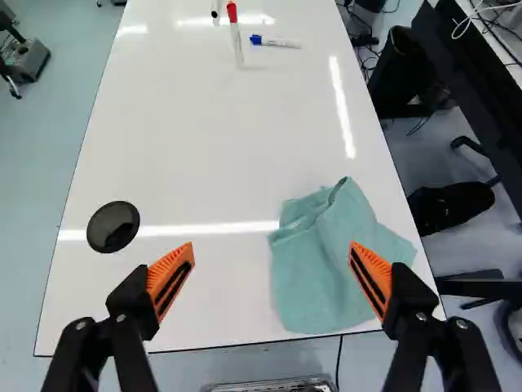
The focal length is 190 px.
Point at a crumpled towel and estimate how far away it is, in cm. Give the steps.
Location: (323, 273)
Edges: (310, 193), (363, 322)
Size in pixels = √((363 - 310)² + (322 - 193)²) = 139 px
True size ≈ 18.6 cm
Distance = focal length · true size / size in pixels = 190 · 18.6 / 139 = 25.4 cm
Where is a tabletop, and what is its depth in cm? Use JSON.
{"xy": [188, 130], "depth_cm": 39.0}
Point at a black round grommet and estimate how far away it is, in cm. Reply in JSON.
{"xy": [113, 227], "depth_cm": 32.5}
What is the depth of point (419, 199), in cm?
100.7
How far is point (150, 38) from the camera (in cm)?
48.6
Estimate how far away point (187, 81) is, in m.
0.434
